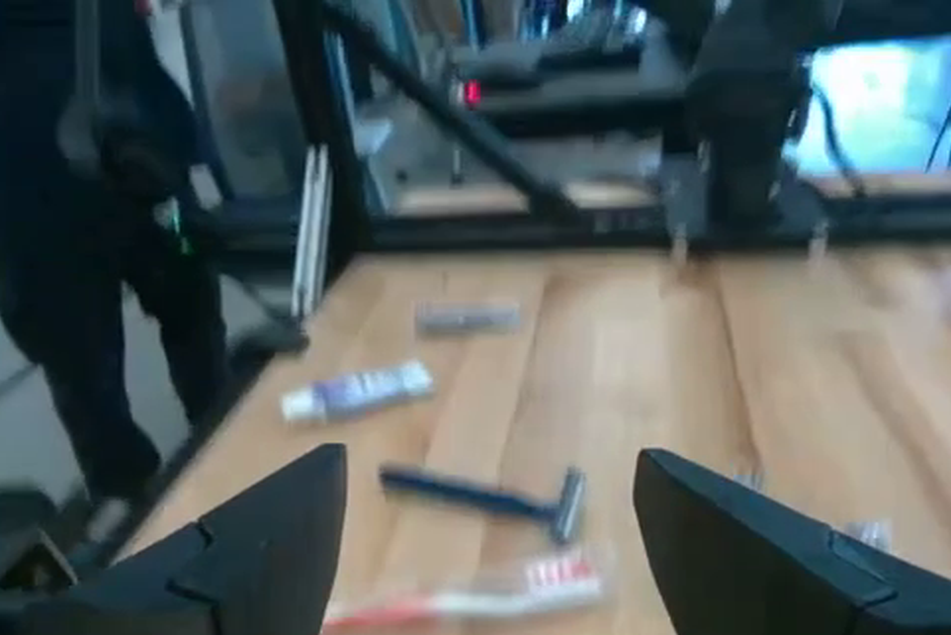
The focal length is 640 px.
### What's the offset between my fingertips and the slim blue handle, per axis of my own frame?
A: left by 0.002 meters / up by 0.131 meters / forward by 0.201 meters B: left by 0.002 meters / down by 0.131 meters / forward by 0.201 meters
B: left by 0.002 meters / down by 0.131 meters / forward by 0.201 meters

